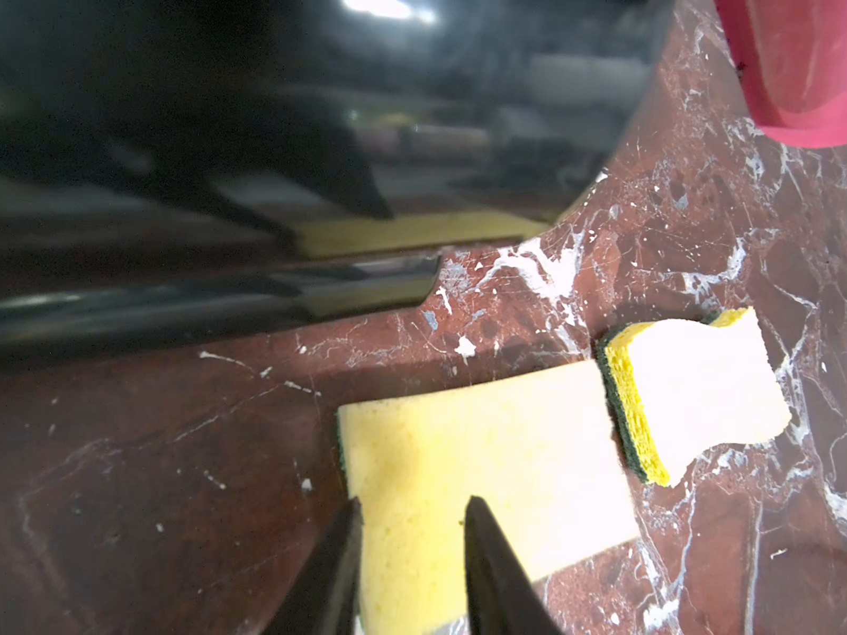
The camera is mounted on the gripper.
Left/right offset of the sponge at 694,391 with respect to the end effector (centimetres)? Tell me briefly.
14.4 cm right or so.

Robot, how far forward along the gripper's pointing direction is the sponge at 694,391 from your fingertips (centimetres)? Tell me briefly.
8.3 cm from the fingertips.

